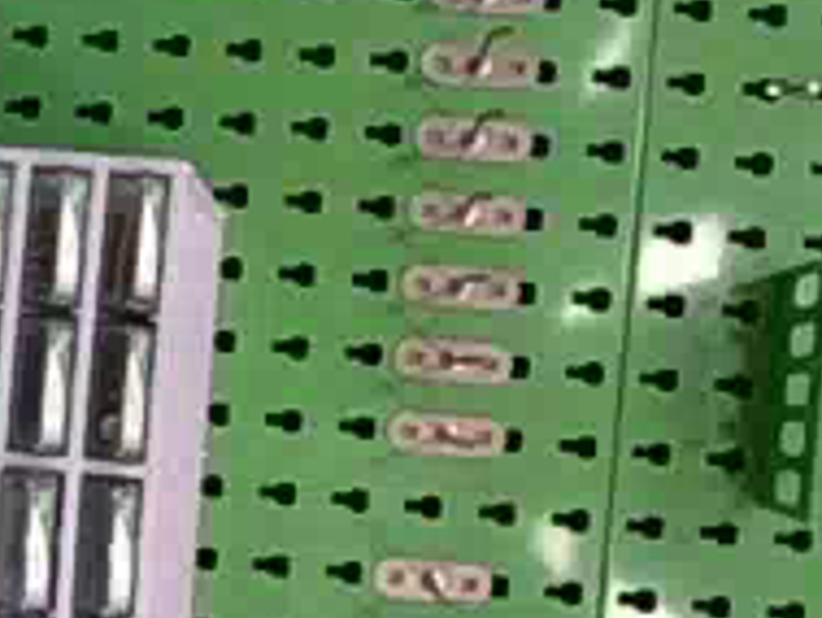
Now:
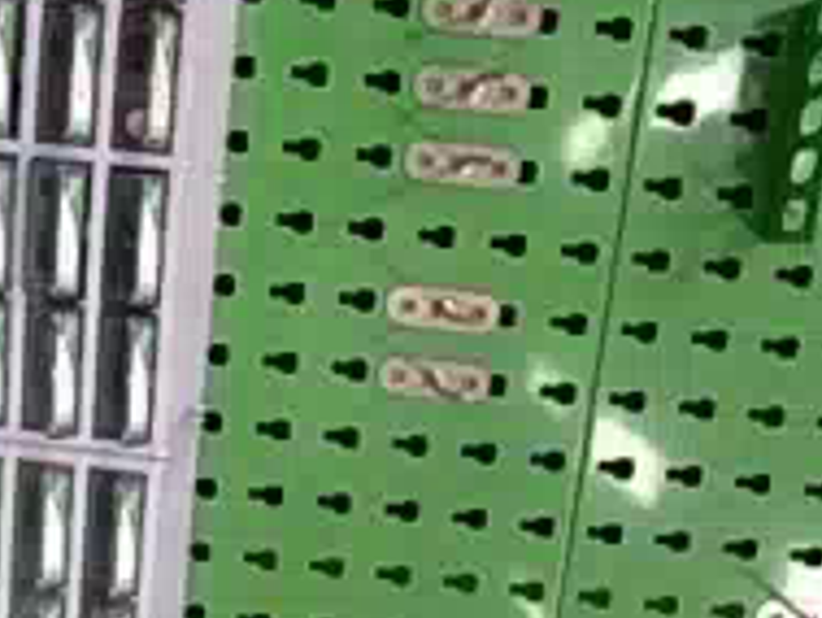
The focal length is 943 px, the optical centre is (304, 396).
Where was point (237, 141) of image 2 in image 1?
[218, 414]
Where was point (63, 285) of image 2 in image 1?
[32, 598]
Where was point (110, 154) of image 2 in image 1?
[83, 462]
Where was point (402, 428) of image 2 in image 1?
out of view
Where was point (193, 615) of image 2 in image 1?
out of view
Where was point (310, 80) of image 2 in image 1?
[291, 354]
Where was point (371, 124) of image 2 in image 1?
[354, 395]
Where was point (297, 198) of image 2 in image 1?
[280, 469]
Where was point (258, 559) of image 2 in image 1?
out of view
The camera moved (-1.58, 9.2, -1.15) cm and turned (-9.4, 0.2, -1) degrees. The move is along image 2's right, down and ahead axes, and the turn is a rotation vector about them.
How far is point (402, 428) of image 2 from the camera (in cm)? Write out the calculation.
In image 1: out of view, so can't triangulate
Depth ≈ 76.0 cm
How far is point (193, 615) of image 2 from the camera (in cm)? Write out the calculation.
In image 1: out of view, so can't triangulate
Depth ≈ 82.8 cm
